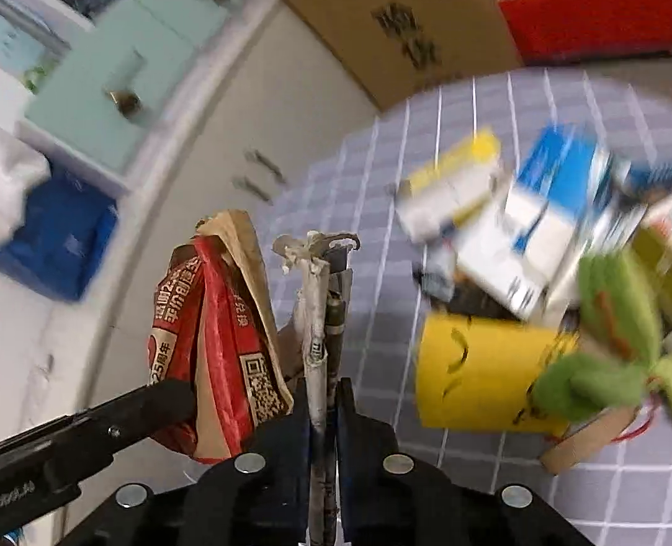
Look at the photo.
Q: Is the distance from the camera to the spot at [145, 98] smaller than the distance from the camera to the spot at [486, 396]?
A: No
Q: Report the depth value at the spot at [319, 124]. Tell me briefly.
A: About 36.6 inches from the camera.
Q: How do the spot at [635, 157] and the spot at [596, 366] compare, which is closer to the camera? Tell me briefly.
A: Looks like the spot at [596, 366].
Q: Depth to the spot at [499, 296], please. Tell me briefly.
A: Roughly 7.6 inches.
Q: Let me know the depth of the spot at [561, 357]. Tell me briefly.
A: Close to 6.0 inches.
